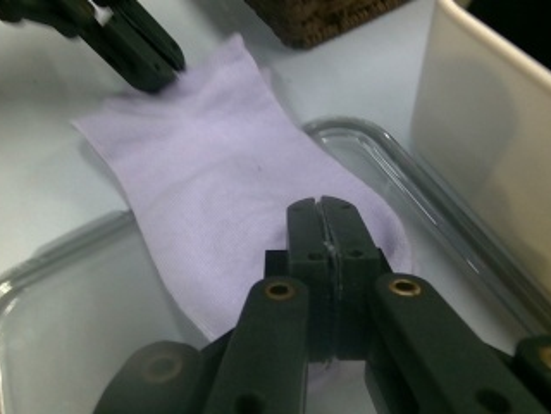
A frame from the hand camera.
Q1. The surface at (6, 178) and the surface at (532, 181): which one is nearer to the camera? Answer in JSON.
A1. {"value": "surface at (532, 181)"}

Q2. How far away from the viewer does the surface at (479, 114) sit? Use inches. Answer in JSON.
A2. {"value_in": 4.8}

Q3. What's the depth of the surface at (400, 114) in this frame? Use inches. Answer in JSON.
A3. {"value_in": 7.4}

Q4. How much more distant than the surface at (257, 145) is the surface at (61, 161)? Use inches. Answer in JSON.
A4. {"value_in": 1.1}

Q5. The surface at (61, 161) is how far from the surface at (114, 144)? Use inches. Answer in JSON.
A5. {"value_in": 1.4}

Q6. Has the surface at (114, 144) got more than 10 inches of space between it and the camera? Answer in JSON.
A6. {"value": false}

